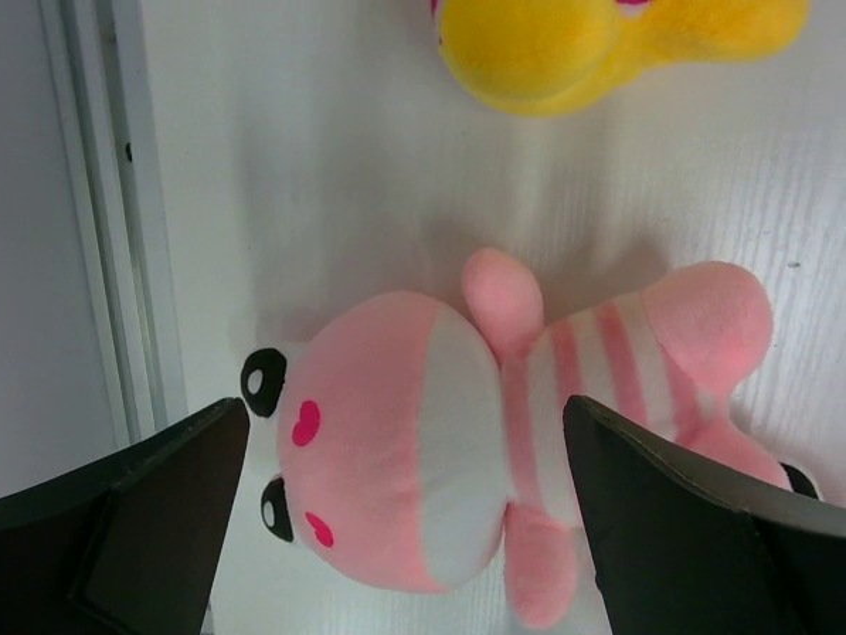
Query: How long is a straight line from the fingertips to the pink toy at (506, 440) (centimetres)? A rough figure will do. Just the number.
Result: 6
